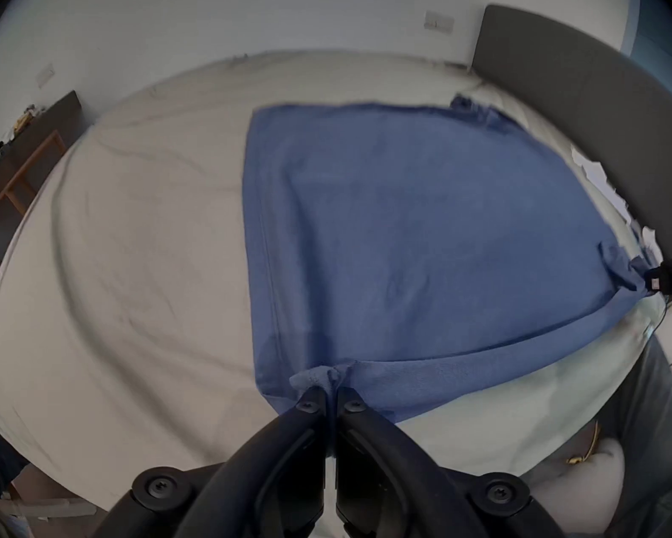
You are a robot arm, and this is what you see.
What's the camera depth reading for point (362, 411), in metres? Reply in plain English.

Roughly 0.080 meters from the viewpoint.

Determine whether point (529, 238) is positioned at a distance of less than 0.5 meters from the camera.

yes

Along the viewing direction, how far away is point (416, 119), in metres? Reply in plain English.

Its depth is about 0.373 meters.

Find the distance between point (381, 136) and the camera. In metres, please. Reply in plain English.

0.330 meters.

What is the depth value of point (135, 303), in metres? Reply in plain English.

0.181 meters or so.

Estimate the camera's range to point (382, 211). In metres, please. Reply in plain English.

It's about 0.241 meters away.

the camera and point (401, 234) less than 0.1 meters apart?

no

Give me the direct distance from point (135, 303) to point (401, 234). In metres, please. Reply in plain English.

Close to 0.269 meters.

